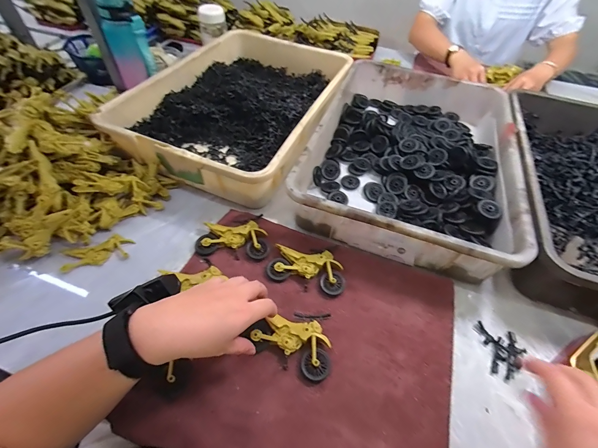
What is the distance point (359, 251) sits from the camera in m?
0.48

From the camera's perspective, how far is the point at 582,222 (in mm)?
524

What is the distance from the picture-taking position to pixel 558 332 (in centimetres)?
41.6

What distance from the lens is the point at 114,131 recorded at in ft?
1.62

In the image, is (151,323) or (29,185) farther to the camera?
(29,185)

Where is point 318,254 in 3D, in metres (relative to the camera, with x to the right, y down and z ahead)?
(0.031, 0.047, 0.453)

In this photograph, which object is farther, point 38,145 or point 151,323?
point 38,145

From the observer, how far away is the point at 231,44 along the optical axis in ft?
2.56

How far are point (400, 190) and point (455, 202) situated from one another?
9.7cm

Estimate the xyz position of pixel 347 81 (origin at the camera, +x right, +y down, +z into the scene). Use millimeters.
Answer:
(111, -326, 663)

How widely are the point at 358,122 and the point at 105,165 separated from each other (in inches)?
20.19

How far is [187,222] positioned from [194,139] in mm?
225

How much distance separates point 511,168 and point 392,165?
0.651 ft

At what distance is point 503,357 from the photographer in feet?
1.28

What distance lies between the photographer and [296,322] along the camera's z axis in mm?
393

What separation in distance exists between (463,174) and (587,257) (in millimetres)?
241

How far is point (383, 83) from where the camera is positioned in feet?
2.44

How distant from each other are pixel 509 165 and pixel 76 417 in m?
0.69

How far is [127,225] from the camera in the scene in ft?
1.63

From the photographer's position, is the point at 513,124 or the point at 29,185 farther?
the point at 513,124

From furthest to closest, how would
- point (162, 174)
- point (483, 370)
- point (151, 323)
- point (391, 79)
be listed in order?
point (391, 79) > point (162, 174) > point (483, 370) > point (151, 323)

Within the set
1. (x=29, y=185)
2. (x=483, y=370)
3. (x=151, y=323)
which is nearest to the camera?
(x=151, y=323)

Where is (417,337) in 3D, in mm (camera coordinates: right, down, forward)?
(163, 156, 398)
